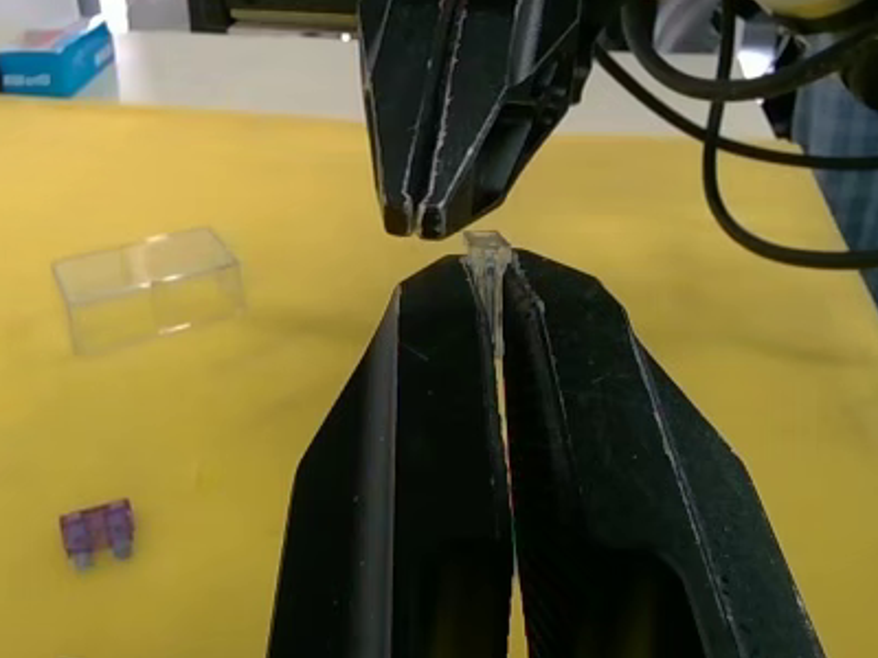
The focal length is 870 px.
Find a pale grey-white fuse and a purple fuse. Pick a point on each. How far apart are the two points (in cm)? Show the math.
Pale grey-white fuse: pixel (488, 255), depth ≈ 9.5 cm
Purple fuse: pixel (97, 527), depth ≈ 23.5 cm
Gap in the image plane ≈ 12.3 cm
Depth gap = 23.5 − 9.5 = 14.0 cm
Straight-line distance = √(gap in the image plane² + depth gap²) = √(12.3² + 14.0²) = 18.6 cm
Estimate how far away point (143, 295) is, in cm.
34.5
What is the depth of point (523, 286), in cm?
8.4
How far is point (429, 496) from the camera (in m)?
0.062
